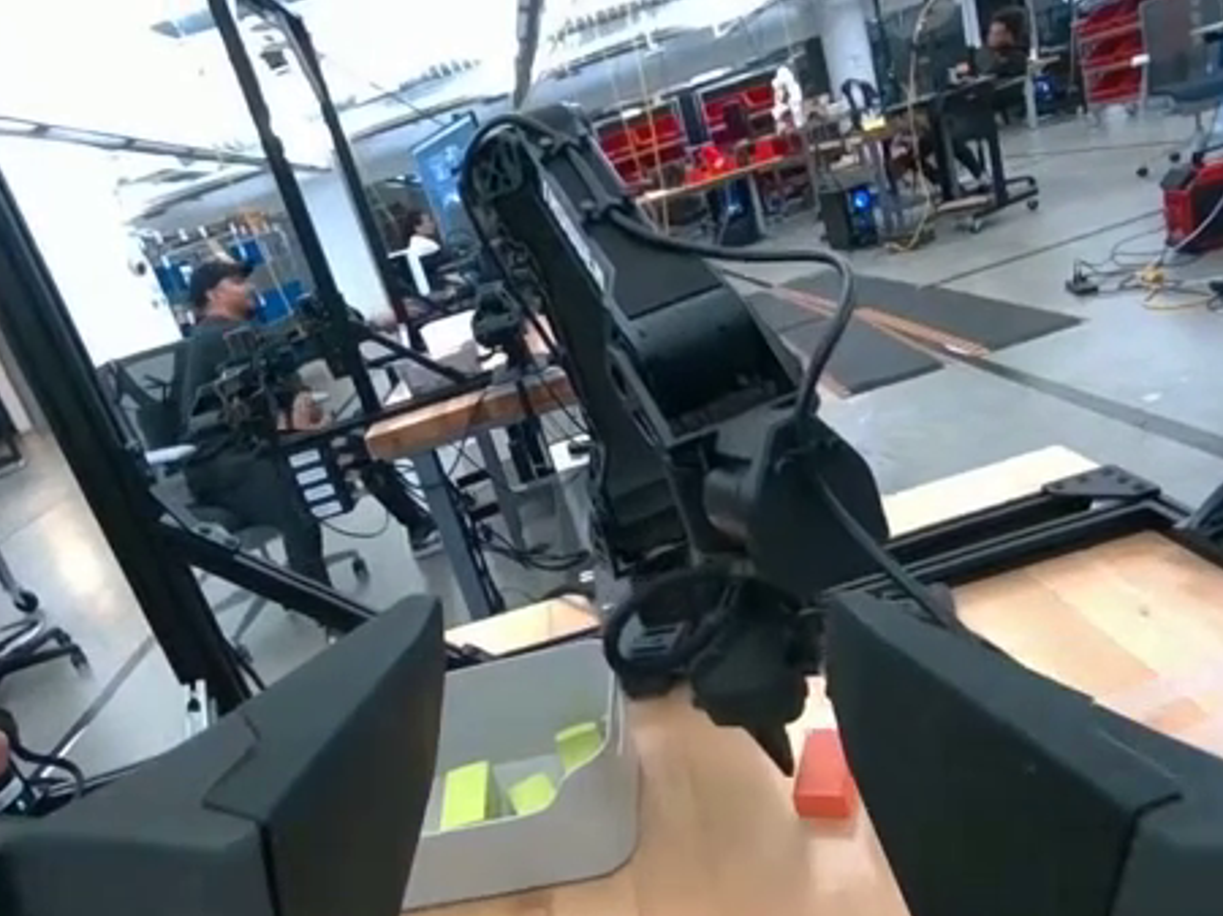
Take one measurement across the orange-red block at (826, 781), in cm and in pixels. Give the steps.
Actual size: about 5.5 cm
Opposite edges: (826, 729), (826, 819)
Apparent size = 819 - 729 = 90 px
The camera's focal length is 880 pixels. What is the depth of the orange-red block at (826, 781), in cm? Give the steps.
Distance = focal length * actual size / apparent size = 880 * 5.5 / 90 = 53.8 cm
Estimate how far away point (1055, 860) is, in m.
0.07
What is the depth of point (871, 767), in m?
0.10
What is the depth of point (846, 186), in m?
5.89
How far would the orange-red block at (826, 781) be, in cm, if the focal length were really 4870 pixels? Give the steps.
Distance = focal length * actual size / apparent size = 4870 * 5.5 / 90 = 297.6 cm
